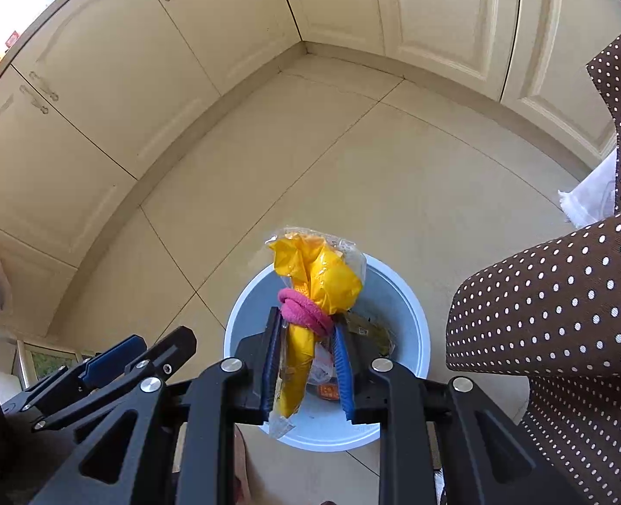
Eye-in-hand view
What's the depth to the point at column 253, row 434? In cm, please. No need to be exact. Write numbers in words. forty-nine centimetres
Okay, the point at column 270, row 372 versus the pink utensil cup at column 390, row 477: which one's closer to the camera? not in this picture
